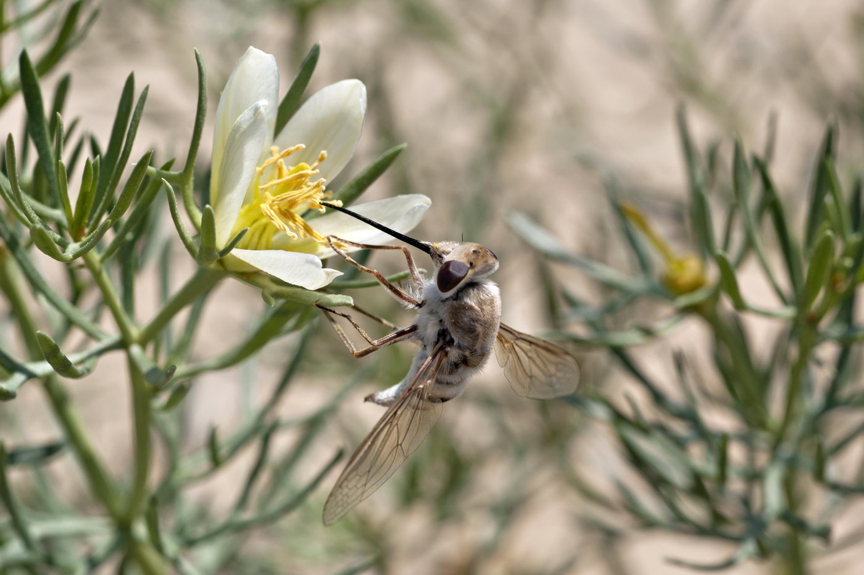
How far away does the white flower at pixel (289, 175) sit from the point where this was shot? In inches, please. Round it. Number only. 4
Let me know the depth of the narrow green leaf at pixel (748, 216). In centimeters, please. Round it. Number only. 12
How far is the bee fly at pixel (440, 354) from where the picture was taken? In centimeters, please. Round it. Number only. 12
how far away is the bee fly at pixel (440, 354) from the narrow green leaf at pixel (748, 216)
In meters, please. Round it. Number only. 0.03
